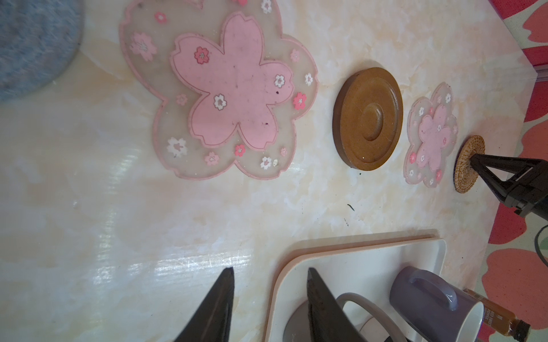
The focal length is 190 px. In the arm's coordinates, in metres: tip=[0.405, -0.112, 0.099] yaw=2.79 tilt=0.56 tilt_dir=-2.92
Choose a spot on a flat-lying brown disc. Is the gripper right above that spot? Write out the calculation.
Flat-lying brown disc: pixel (368, 111)
Spot straight below the gripper: (226, 213)
Offset right in the picture ≈ 0.168 m
Offset up in the picture ≈ 0.087 m
Picture right, in the arm's axes = (cos(yaw), sin(yaw)) = (cos(2.79), sin(2.79)) = (-0.939, 0.344)
Picture up, in the arm's axes = (-sin(yaw), cos(yaw)) = (-0.344, -0.939)
Move = offset right × picture right + offset up × picture up = 0.168 × (-0.939, 0.344) + 0.087 × (-0.344, -0.939) = (-0.188, -0.024) m
New position = tip + move = (0.405, -0.112) + (-0.188, -0.024) = (0.217, -0.136) m
Distance to move = √((-0.188)² + (-0.024)²) = 0.190 m
Lined up (within 0.02 m)? 0.190 ≥ 0.02, so no
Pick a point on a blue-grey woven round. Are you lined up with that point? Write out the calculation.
Blue-grey woven round: pixel (44, 18)
Spot straight below the gripper: (226, 213)
Offset right in the picture ≈ -0.093 m
Offset up in the picture ≈ 0.123 m
Picture right, in the arm's axes = (cos(yaw), sin(yaw)) = (cos(2.79), sin(2.79)) = (-0.939, 0.344)
Picture up, in the arm's axes = (-sin(yaw), cos(yaw)) = (-0.344, -0.939)
Move = offset right × picture right + offset up × picture up = -0.093 × (-0.939, 0.344) + 0.123 × (-0.344, -0.939) = (0.045, -0.147) m
New position = tip + move = (0.405, -0.112) + (0.045, -0.147) = (0.450, -0.259) m
Distance to move = √(0.045² + (-0.147)²) = 0.154 m
Lined up (within 0.02 m)? 0.154 ≥ 0.02, so no
